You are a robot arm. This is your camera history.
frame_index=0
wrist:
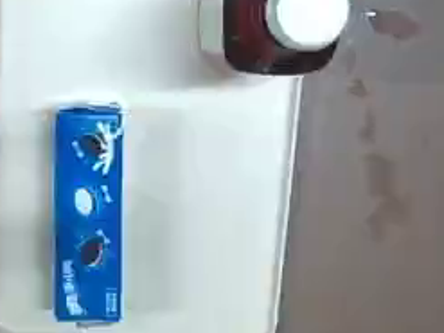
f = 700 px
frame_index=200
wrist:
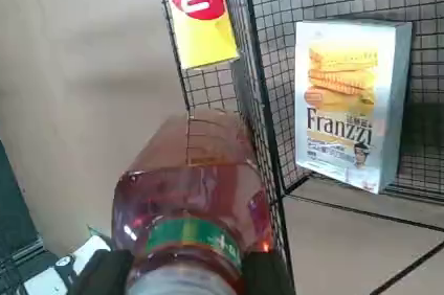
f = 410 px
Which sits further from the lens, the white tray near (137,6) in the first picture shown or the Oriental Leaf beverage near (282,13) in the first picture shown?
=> Looks like the white tray.
